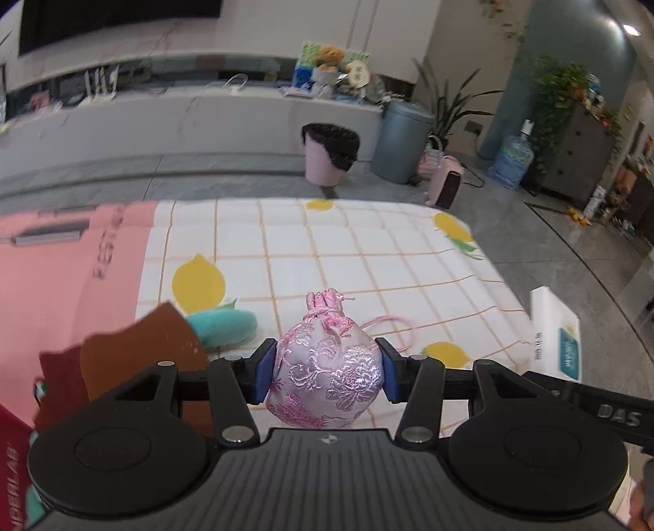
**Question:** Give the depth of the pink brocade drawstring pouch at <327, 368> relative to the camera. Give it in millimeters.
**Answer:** The pink brocade drawstring pouch at <327, 368> has a depth from the camera of 115 millimeters.

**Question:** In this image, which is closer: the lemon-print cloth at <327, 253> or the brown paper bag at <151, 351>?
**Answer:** Between the lemon-print cloth at <327, 253> and the brown paper bag at <151, 351>, the lens is nearest to the brown paper bag.

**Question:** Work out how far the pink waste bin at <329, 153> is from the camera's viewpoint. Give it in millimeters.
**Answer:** Looking through the camera, the pink waste bin at <329, 153> is about 1131 millimeters away.

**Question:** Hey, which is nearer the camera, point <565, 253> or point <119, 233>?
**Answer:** Of point <565, 253> and point <119, 233>, the one in front from the camera's view is point <119, 233>.

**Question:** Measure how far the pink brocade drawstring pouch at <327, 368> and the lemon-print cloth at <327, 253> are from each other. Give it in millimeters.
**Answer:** distance from the pink brocade drawstring pouch at <327, 368> to the lemon-print cloth at <327, 253> is roughly 197 millimeters

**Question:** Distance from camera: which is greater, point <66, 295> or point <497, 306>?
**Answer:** Seen from the camera, of point <66, 295> and point <497, 306> the further one is point <497, 306>.

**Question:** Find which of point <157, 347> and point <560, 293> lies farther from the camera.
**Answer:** Between point <157, 347> and point <560, 293>, the greater distance from the camera belongs to point <560, 293>.

